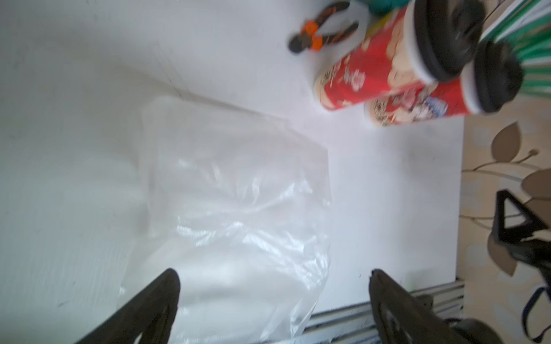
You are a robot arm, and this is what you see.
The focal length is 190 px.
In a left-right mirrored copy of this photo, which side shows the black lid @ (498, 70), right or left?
Left
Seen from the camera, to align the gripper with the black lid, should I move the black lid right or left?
Left
